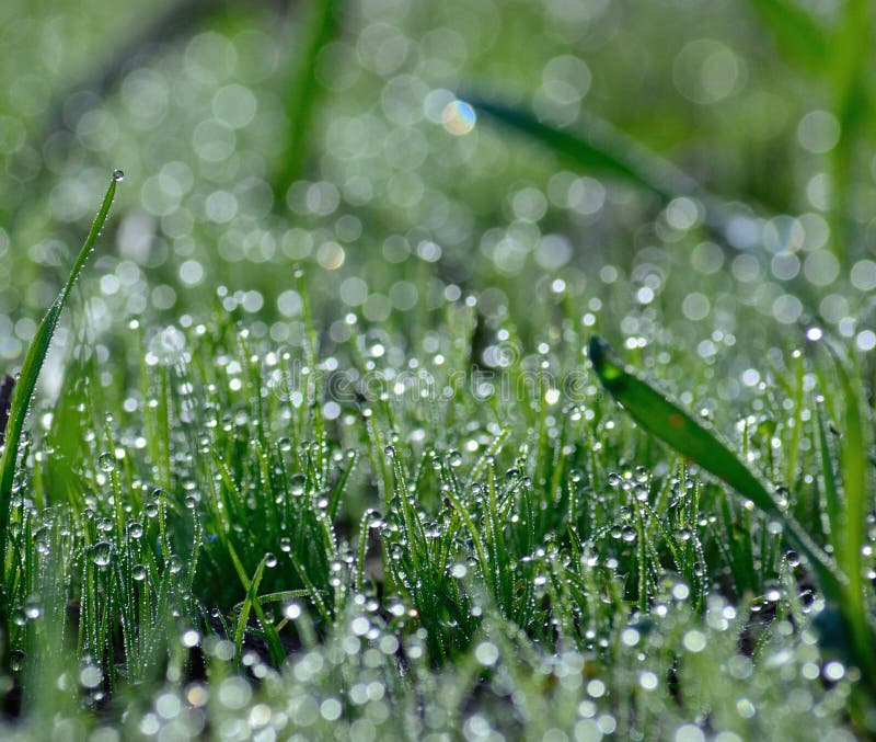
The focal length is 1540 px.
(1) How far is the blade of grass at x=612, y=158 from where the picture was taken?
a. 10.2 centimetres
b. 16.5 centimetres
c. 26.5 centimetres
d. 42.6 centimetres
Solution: c.
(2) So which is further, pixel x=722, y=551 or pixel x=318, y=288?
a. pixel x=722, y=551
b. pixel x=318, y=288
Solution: b.
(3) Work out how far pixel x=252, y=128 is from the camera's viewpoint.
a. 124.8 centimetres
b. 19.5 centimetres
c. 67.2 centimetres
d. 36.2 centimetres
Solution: d.
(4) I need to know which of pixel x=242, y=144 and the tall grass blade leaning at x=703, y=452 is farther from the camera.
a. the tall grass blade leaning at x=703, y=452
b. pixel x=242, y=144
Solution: b.
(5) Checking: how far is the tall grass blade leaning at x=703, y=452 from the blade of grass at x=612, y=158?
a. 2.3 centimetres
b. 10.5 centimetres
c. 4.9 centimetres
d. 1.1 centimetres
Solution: b.
